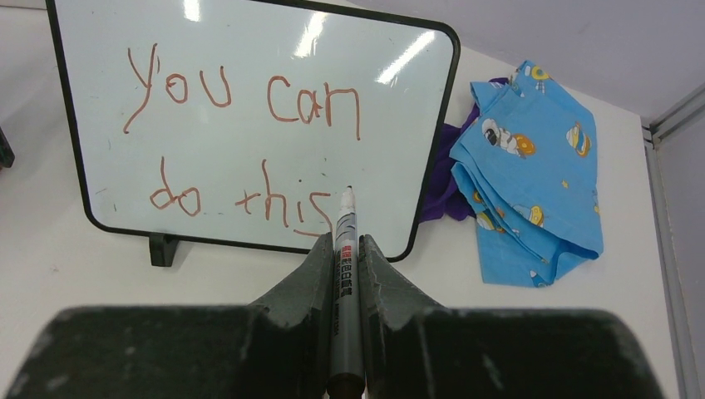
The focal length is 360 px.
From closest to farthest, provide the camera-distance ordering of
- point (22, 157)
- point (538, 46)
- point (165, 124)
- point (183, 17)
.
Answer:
point (183, 17) < point (165, 124) < point (22, 157) < point (538, 46)

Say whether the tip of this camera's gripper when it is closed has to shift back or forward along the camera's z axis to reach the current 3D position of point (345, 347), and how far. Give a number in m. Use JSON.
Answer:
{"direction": "back", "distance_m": 0.064}

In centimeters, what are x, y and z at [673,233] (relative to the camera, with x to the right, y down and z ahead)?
(46.2, 4.6, 50.9)

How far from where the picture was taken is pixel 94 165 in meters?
0.300

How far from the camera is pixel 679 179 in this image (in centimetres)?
54.4

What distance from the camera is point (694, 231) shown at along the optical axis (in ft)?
1.608

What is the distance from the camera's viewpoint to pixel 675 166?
559 mm

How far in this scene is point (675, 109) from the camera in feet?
1.917

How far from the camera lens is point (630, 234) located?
459mm

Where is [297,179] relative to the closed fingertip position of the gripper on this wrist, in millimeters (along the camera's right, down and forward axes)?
(-44, -35, 160)

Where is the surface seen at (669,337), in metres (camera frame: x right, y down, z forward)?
(0.354, 0.151, 0.396)

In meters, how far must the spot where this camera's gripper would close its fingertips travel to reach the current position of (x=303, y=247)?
0.194

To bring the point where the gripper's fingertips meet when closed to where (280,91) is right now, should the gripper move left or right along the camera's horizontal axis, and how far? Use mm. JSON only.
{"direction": "left", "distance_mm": 53}

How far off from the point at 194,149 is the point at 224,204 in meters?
0.053

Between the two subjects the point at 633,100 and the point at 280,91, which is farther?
the point at 633,100

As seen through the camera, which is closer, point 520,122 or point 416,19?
point 416,19

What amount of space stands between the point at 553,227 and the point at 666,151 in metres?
0.356

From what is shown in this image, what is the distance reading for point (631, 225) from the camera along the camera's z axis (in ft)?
1.533

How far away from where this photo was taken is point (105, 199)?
31.3 cm

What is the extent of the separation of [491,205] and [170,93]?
0.340m

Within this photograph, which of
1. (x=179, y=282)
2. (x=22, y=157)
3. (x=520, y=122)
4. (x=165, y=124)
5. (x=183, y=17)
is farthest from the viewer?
(x=520, y=122)

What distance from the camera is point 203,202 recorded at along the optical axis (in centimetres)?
31.6

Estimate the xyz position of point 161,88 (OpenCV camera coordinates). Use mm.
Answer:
(-146, -87, 276)

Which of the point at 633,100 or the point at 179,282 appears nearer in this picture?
the point at 179,282

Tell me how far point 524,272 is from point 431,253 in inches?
4.25

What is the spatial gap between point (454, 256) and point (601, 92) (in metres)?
0.445

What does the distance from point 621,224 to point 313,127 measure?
0.431 m
